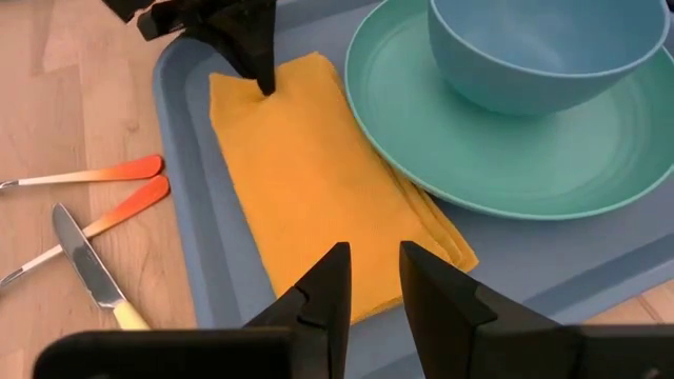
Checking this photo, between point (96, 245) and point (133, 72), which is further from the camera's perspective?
point (133, 72)

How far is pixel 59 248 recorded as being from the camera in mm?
241

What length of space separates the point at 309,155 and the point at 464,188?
0.117m

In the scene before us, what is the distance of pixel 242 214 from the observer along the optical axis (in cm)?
25.2

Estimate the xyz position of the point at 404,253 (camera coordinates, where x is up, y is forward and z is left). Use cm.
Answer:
(-1.7, 9.6, -1.8)

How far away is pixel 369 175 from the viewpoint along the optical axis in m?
0.248

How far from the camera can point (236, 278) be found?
231 millimetres

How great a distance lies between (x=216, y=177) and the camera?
0.878 ft

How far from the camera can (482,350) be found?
55 millimetres

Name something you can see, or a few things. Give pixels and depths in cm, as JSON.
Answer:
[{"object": "knife", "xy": [90, 276], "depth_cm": 22.9}, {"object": "napkin", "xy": [316, 190], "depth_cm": 24.7}, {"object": "orange handles", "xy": [129, 168], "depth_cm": 27.5}]

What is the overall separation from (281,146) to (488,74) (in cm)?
15.3

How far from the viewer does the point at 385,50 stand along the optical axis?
0.299 meters

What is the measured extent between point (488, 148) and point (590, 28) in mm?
110

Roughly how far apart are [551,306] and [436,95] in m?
0.179

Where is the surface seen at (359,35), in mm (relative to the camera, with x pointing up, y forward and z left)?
(130, 279, -16)

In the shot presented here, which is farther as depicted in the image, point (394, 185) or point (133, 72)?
point (133, 72)

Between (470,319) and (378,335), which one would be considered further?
(378,335)

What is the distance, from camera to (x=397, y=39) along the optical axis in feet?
1.006
